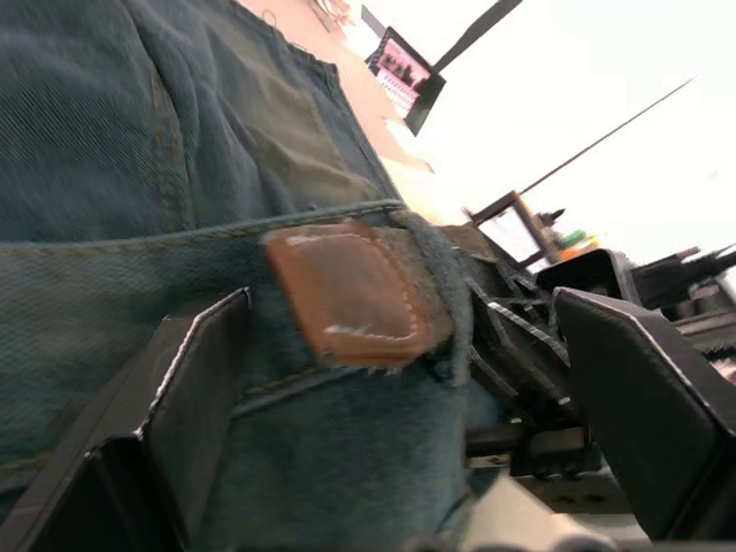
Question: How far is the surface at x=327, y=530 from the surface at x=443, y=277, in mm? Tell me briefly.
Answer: Somewhere around 62 mm.

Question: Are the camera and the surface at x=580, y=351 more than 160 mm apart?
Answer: Nope.

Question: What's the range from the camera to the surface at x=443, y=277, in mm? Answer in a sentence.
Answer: The surface at x=443, y=277 sits about 111 mm away.

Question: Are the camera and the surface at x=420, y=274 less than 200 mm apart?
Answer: Yep.

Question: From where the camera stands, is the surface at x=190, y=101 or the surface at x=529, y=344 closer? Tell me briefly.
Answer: The surface at x=529, y=344, it seems.

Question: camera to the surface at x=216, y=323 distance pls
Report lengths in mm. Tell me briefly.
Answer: Somewhere near 81 mm.

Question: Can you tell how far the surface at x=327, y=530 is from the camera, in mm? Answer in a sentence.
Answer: It's roughly 95 mm from the lens.

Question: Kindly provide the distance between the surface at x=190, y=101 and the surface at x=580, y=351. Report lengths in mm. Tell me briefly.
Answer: Estimated: 165 mm.

